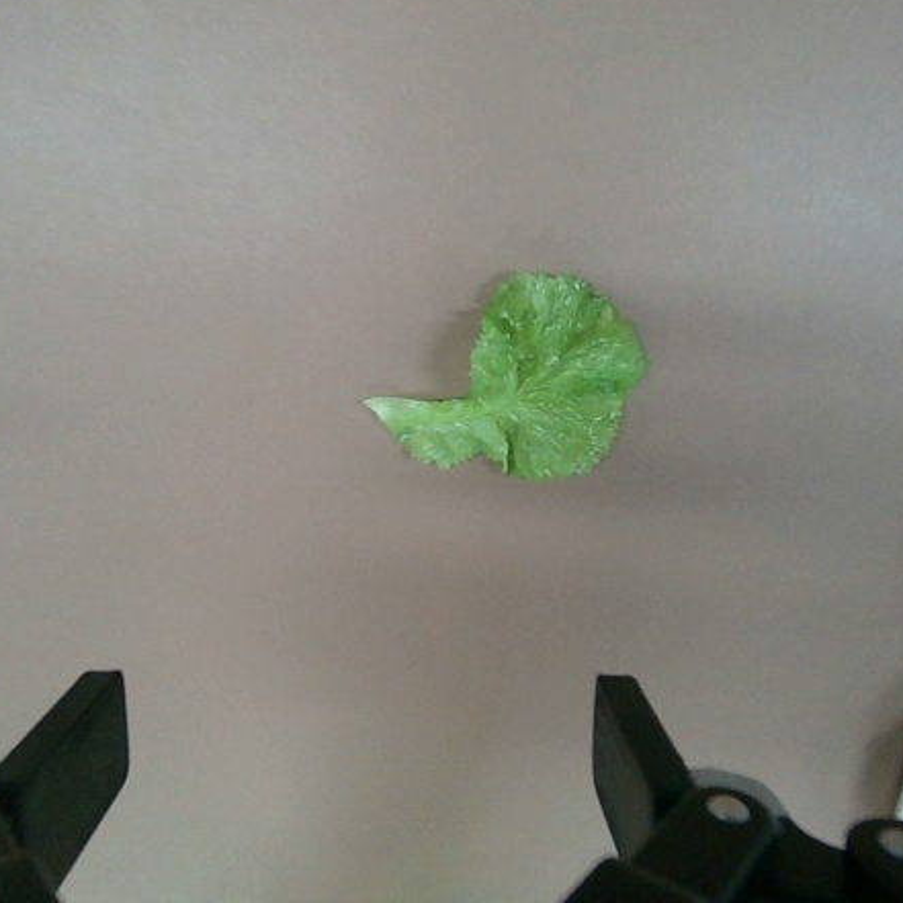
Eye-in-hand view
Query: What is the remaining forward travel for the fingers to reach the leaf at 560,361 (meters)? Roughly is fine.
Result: 0.33 m along the approach axis.
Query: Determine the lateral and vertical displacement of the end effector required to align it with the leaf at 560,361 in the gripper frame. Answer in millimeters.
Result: You'd move 102 mm to the right and 70 mm up.
